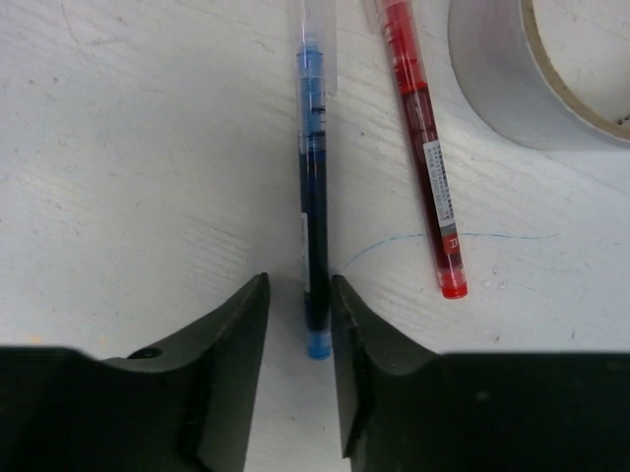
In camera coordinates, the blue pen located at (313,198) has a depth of 138 mm.
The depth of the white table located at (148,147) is 138 mm.
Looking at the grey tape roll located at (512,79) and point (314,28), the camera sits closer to the grey tape roll located at (512,79).
